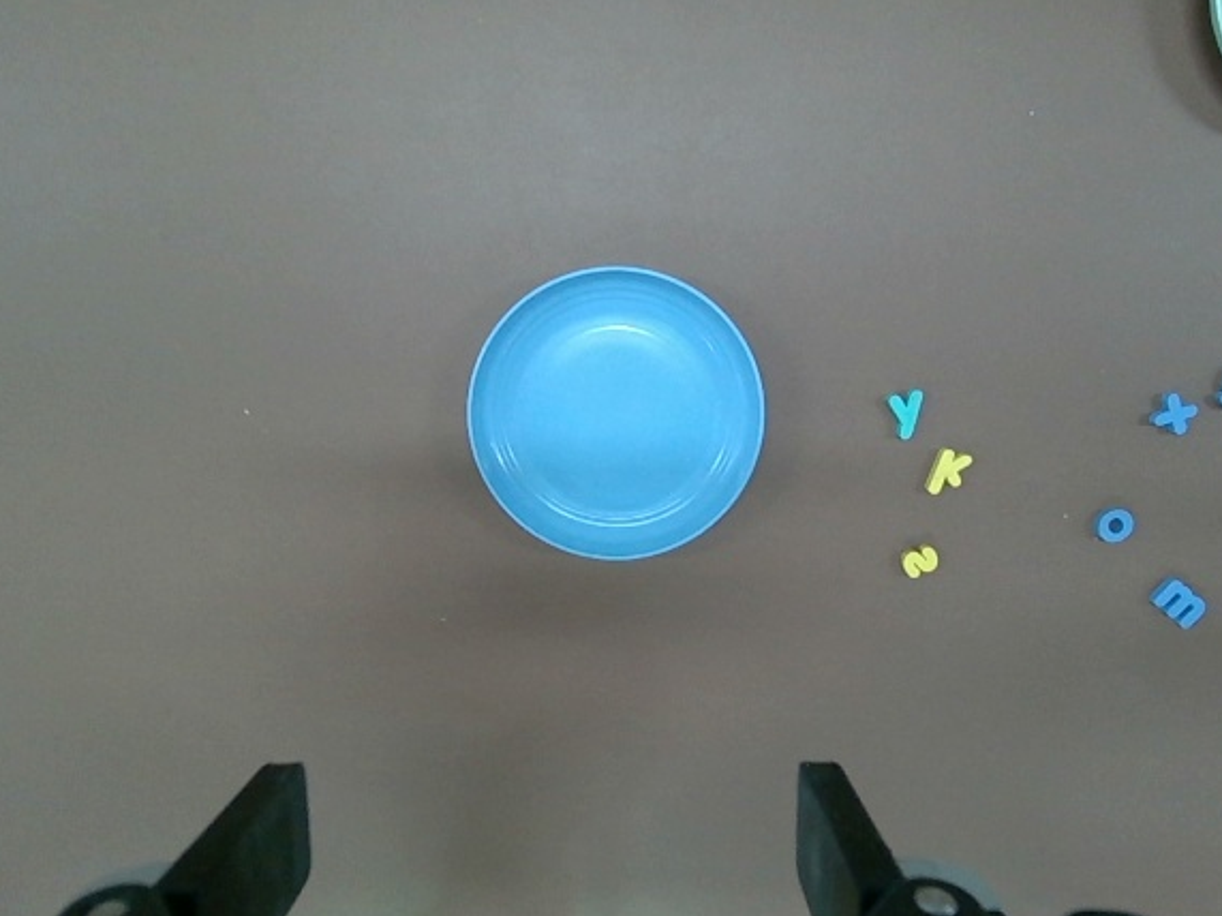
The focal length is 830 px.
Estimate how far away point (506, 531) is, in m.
0.596
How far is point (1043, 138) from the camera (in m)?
0.538
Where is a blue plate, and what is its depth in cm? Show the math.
Pixel: (617, 388)
Edges: (469, 414), (762, 414)
Size in the image = 762 - 469 = 293 px
Real size ≈ 19.5 cm
Distance = focal length · real size / size in the image = 830 · 19.5 / 293 = 55.2 cm
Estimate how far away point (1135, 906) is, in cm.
66.2
